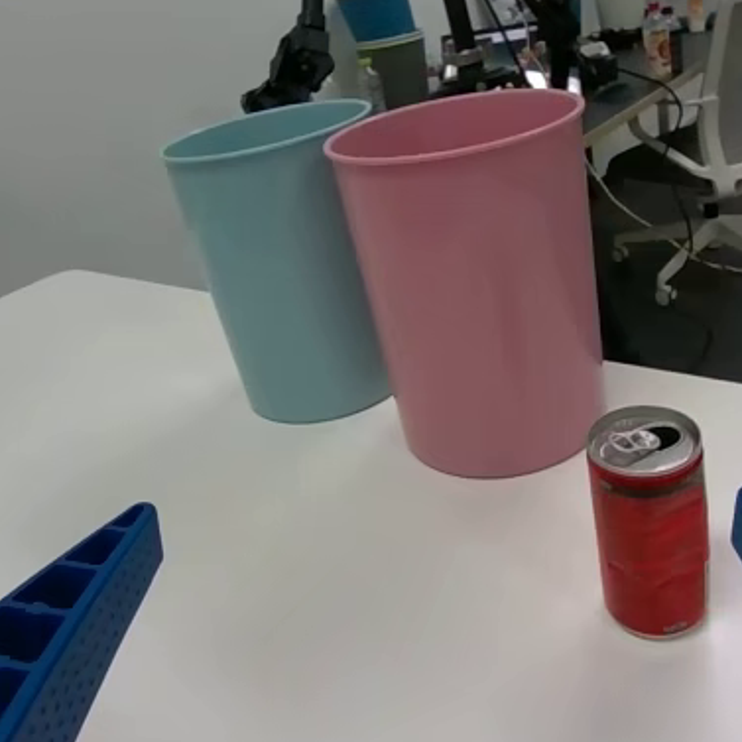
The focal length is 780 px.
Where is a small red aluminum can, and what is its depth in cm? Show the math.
Position in the image: (650, 524)
Edge pixels: (641, 405), (658, 639)
Apparent size = sqrt((658 - 641)^2 + (639 - 405)^2) = 235 px
Real size ≈ 11.2 cm
Depth = focal length * real size / apparent size = 780 * 11.2 / 235 = 37.2 cm
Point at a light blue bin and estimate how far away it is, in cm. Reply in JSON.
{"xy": [278, 256], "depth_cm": 55.0}
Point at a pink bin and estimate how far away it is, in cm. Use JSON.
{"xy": [481, 276], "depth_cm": 44.5}
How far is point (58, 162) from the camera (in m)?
1.599
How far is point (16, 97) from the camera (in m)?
1.522
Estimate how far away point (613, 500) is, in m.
0.344
